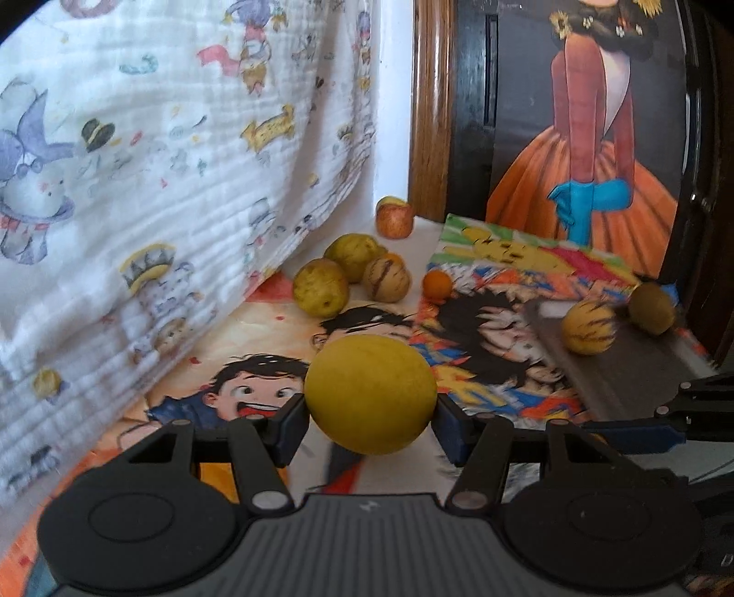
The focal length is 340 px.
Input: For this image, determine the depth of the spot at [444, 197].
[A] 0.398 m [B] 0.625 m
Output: [B] 0.625 m
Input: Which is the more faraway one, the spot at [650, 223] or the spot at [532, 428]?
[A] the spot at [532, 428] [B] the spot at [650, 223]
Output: [B] the spot at [650, 223]
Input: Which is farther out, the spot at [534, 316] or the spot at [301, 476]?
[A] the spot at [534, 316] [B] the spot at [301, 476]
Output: [A] the spot at [534, 316]
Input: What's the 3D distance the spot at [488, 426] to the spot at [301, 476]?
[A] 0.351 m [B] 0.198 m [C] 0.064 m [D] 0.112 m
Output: [D] 0.112 m
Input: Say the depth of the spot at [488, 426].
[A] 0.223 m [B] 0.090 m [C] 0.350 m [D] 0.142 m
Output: [B] 0.090 m
